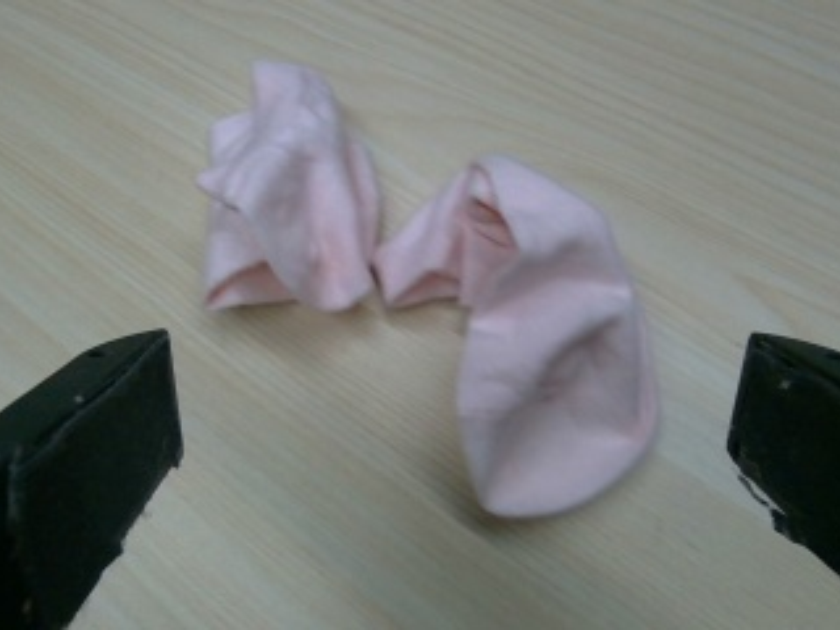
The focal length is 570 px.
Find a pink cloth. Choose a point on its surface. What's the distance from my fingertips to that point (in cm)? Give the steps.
Where the fingertips would meet: at (448, 347), depth ≈ 11.2 cm
Pink cloth: at (560, 408), depth ≈ 17.1 cm
Ahead = object depth - fingertip depth = 17.1 - 11.2 = 5.9 cm
Right of the fingertips ≈ 3.8 cm
Down from the fingertips ≈ 2.2 cm
Distance = √(ahead² + right² + down²) = √(5.9² + 3.8² + 2.2²) = 7.4 cm
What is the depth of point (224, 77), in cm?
23.9
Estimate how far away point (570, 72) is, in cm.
23.2
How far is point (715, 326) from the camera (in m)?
0.18
